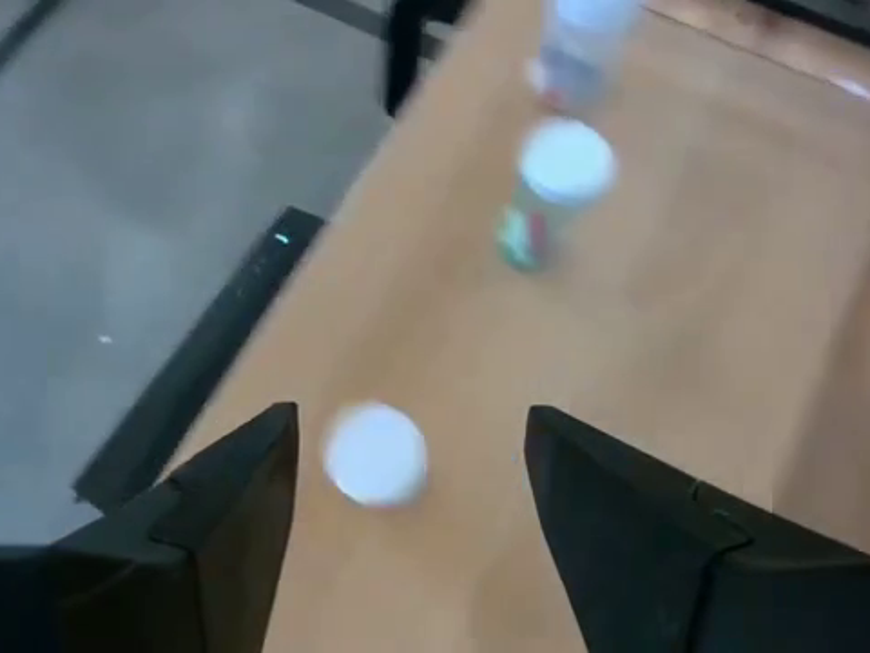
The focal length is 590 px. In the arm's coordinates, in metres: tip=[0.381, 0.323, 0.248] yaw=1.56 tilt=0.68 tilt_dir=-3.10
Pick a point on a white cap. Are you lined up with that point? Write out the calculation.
White cap: pixel (376, 452)
Going straight down, the gripper lands at: (412, 480)
Gap right in the image ≈ -0.012 m
Gap up in the image ≈ 0.009 m
Image right, in the arm's axes = (cos(yaw), sin(yaw)) = (cos(1.56), sin(1.56)) = (0.011, 1.000)
Image up, in the arm's axes = (-sin(yaw), cos(yaw)) = (-1.000, 0.011)
Move = gap right * image right + gap up * image up = -0.012 * (0.011, 1.000) + 0.009 * (-1.000, 0.011) = (-0.009, -0.012) m
Target = tip + move = (0.381, 0.323) + (-0.009, -0.012) = (0.372, 0.311) m
Distance to move = sqrt((-0.009)^2 + (-0.012)^2) = 0.015 m
Lined up (within 0.02 m)? 0.015 < 0.02, so yes
